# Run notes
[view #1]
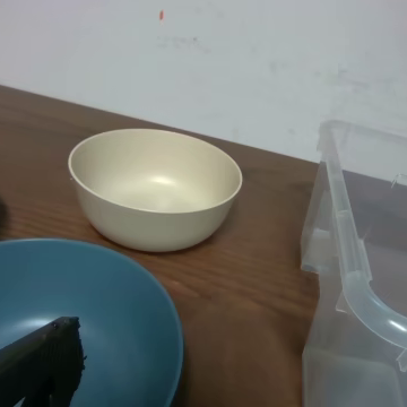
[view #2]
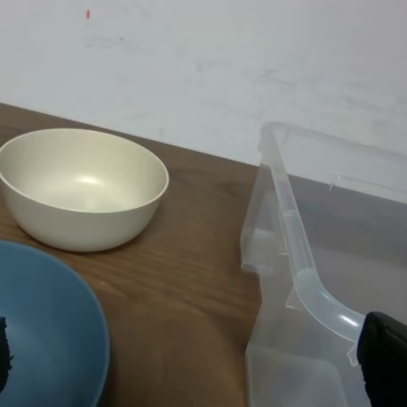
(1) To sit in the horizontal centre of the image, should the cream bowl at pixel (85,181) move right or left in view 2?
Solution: right
